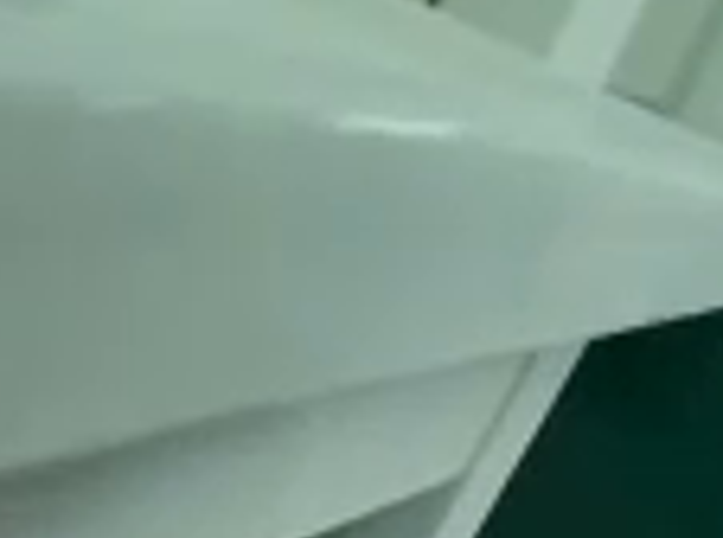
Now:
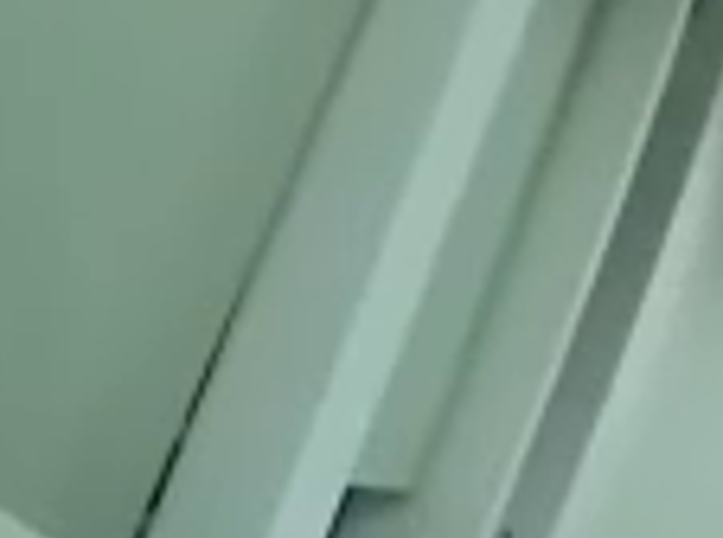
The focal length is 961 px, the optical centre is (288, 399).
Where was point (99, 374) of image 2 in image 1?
out of view
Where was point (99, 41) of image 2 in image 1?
out of view
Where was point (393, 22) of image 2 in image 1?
out of view
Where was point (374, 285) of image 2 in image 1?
out of view
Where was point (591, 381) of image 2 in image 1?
out of view
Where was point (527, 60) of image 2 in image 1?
out of view
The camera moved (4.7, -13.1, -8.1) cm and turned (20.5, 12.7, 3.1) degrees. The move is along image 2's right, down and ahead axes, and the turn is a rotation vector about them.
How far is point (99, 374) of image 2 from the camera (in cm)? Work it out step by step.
In image 1: out of view, so can't triangulate
Depth ≈ 128.1 cm
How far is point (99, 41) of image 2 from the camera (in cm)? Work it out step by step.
In image 1: out of view, so can't triangulate
Depth ≈ 103.5 cm
